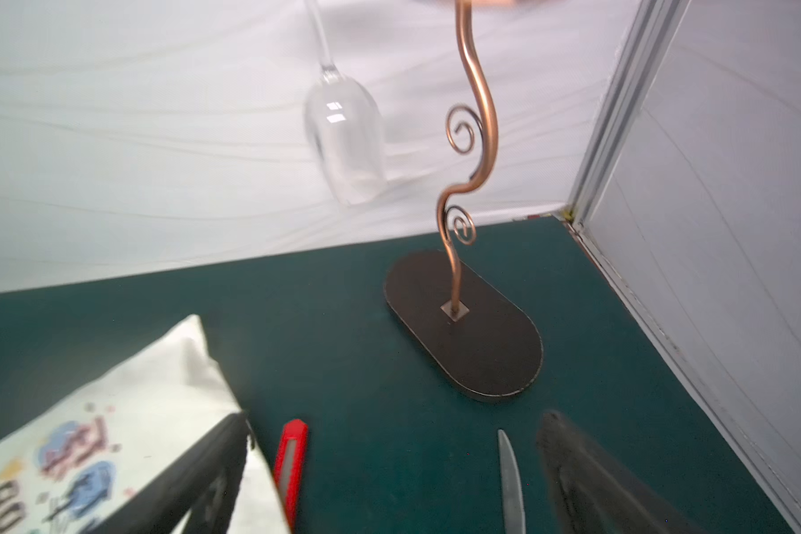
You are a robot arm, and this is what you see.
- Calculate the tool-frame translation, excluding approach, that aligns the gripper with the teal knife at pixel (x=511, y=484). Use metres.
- 0.116 metres right / 0.203 metres down
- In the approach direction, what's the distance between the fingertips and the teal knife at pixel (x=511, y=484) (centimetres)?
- 9.9 centimetres
